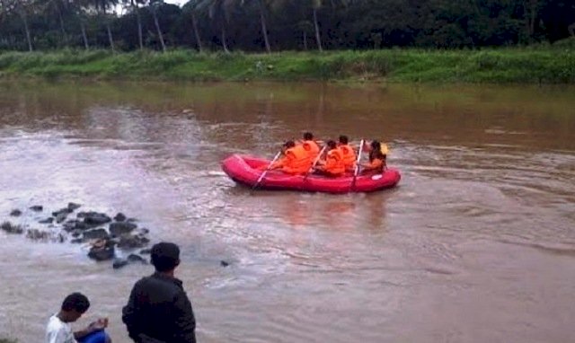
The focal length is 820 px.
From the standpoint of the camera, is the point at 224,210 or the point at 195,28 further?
the point at 195,28

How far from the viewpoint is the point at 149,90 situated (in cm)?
3916

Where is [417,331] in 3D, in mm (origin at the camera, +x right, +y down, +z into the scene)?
(1316, 1626, 8352)

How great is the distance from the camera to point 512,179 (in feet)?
51.0

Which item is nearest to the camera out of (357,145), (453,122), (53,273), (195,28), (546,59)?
(53,273)

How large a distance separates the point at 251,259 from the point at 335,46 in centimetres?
3883

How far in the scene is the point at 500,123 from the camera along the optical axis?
23.3m

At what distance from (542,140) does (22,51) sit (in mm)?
48181

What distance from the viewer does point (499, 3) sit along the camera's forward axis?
4416cm

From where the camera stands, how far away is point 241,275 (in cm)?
1012

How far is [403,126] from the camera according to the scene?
23328 mm

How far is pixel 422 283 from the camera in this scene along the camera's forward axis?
9.77 m

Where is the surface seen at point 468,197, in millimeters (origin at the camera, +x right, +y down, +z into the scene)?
(3121, 441, 14203)

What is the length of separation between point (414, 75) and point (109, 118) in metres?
16.4

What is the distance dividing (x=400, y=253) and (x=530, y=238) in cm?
203

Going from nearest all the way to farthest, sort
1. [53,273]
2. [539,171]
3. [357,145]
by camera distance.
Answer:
1. [53,273]
2. [539,171]
3. [357,145]

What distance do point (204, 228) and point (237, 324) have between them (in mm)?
3944

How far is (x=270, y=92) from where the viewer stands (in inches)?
1400

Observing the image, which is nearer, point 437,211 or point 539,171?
point 437,211

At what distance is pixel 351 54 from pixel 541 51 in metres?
9.19

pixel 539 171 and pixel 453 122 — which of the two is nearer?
pixel 539 171

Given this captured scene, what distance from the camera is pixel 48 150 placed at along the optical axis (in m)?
20.4

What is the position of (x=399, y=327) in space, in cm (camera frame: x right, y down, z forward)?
(115, 161, 849)
